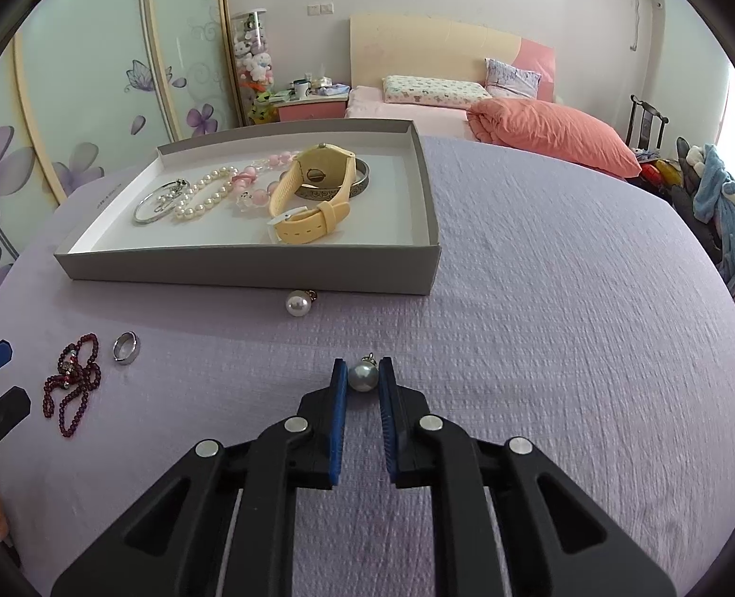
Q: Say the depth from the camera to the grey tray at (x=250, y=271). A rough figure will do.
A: 15cm
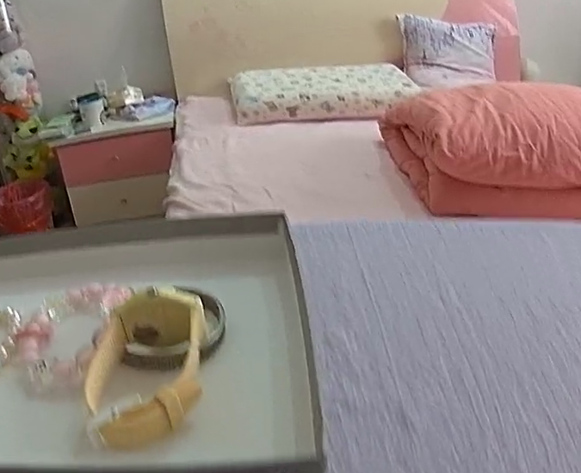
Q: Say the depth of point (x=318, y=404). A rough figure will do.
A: 19cm
